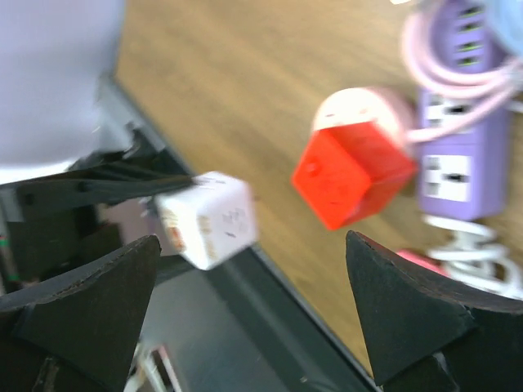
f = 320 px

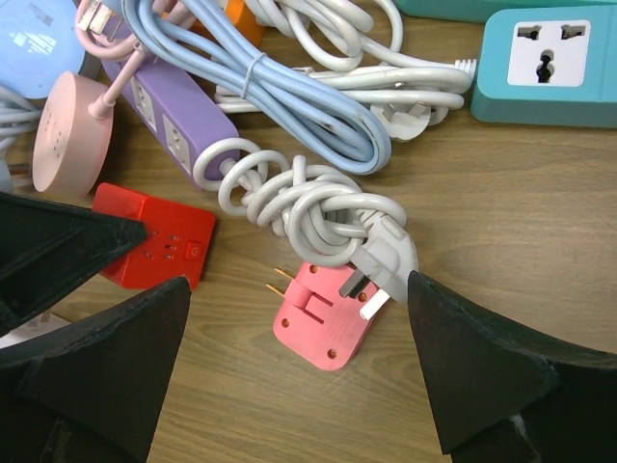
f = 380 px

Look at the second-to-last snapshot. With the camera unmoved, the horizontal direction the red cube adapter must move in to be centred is left.
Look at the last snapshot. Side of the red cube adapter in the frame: left.
